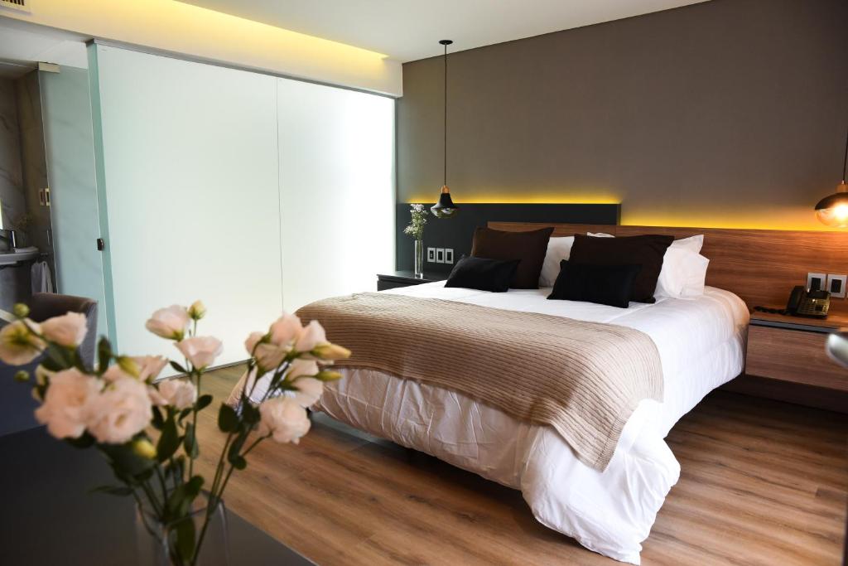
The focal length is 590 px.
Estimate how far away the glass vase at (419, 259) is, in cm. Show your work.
Edge pixels: (419, 239), (419, 278)
Real span ≈ 33.2 cm
Span in pixels = 278 - 239 = 39 px
Depth = focal length × real span / span in pixels = 590 × 33.2 / 39 = 502.3 cm
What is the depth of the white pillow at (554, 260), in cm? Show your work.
Edge pixels: (562, 236), (548, 288)
Real span ≈ 35.3 cm
Span in pixels = √((562 - 548)² + (288 - 236)²) = 54 px
Depth = focal length × real span / span in pixels = 590 × 35.3 / 54 = 385.7 cm
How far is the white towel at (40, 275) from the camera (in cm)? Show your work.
Edge pixels: (42, 260), (42, 293)
Real span ≈ 24.1 cm
Span in pixels = 293 - 260 = 33 px
Depth = focal length × real span / span in pixels = 590 × 24.1 / 33 = 430.9 cm
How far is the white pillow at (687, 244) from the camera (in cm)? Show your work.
Edge pixels: (673, 240), (702, 247)
Real span ≈ 17.9 cm
Span in pixels = √((702 - 673)² + (247 - 240)²) = 30 px
Depth = focal length × real span / span in pixels = 590 × 17.9 / 30 = 352.0 cm
